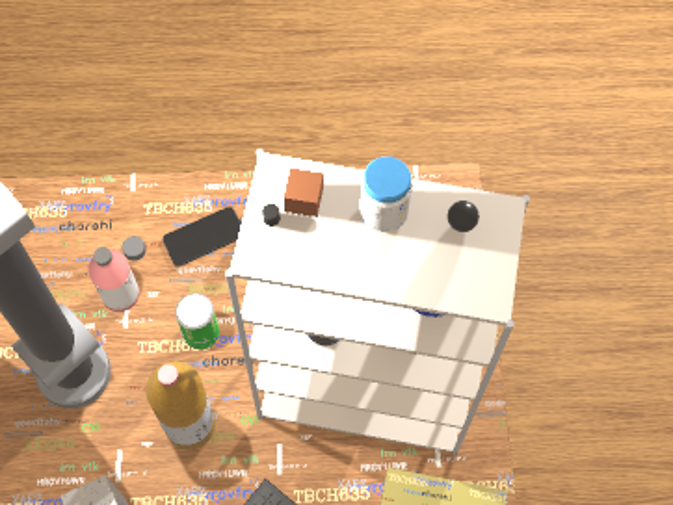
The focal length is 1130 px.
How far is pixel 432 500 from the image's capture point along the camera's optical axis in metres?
1.702

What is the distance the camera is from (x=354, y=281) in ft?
4.562

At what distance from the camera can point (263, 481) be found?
1977 mm

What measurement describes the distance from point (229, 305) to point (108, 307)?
0.720 ft

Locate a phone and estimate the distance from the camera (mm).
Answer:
(203, 236), 2157 mm

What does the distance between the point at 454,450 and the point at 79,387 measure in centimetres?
66.4

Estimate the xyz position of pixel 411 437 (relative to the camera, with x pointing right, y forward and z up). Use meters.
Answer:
(0.132, 2.008, -0.323)

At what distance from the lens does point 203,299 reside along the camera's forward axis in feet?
6.519

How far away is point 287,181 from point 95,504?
654 mm

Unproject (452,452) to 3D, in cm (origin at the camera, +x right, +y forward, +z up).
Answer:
(20.3, 199.8, -34.7)

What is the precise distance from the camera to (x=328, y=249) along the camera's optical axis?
1.406 m

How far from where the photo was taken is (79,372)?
77.38 inches

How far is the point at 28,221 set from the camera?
1.402m

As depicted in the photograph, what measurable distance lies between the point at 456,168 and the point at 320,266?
34.83 inches

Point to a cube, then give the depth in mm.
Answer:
(303, 192), 1390 mm

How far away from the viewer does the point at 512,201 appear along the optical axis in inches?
56.40
